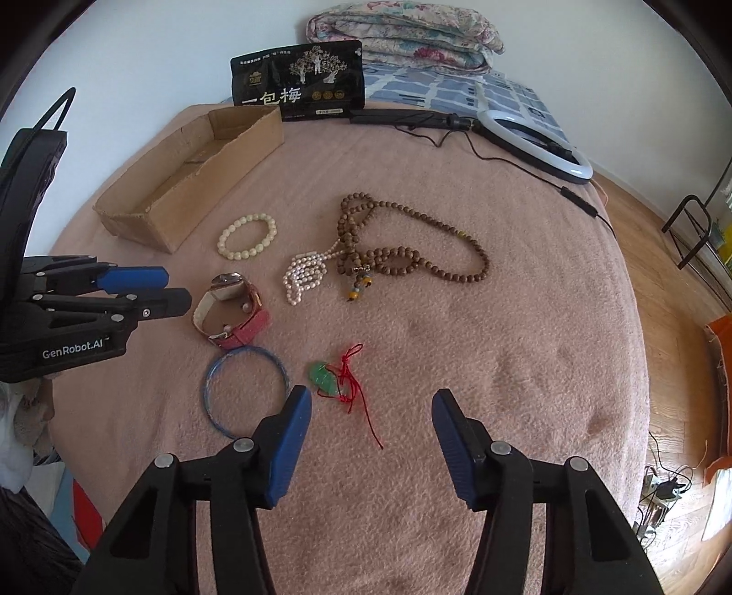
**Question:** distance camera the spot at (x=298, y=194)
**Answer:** 28.4 cm

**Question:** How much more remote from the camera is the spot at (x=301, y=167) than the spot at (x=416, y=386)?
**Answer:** 12.6 cm

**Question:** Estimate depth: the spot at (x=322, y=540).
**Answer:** 13.6 cm

